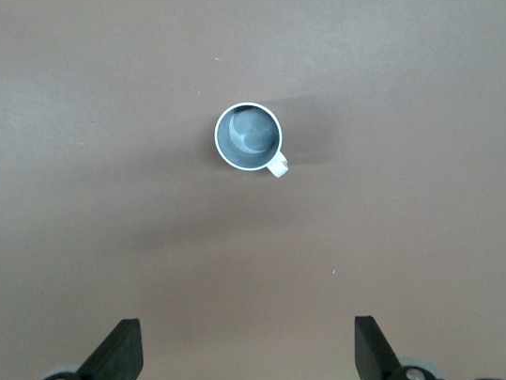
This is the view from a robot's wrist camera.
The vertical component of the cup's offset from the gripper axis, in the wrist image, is 104 mm up.
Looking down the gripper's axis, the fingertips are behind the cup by 390 mm.
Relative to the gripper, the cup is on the left.
